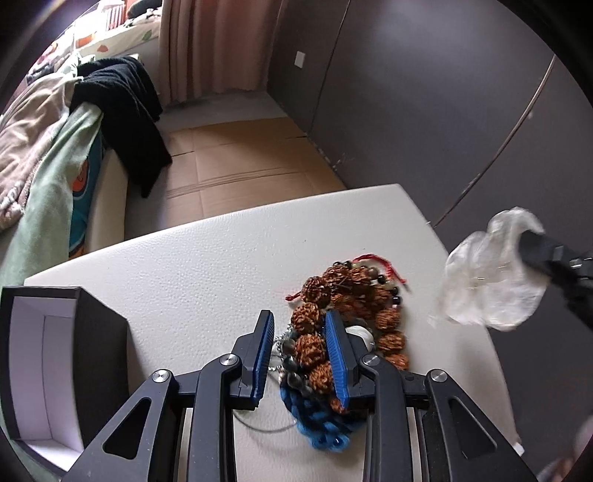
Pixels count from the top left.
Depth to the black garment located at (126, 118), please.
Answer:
From the look of it, the black garment located at (126, 118) is 17.3 inches from the camera.
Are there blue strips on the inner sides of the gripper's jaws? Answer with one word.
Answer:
Yes
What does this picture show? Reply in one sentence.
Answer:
A gripper reaches toward a pile of brown and dark beads on a white surface, with an open black box at the left, a crumpled clear plastic item at the right and a bed with clothes behind.
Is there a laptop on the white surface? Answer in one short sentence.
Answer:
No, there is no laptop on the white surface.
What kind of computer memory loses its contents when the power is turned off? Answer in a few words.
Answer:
Volatile memory, such as RAM
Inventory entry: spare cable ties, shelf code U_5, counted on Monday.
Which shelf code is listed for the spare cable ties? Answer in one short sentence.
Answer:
The shelf code listed is U_5.
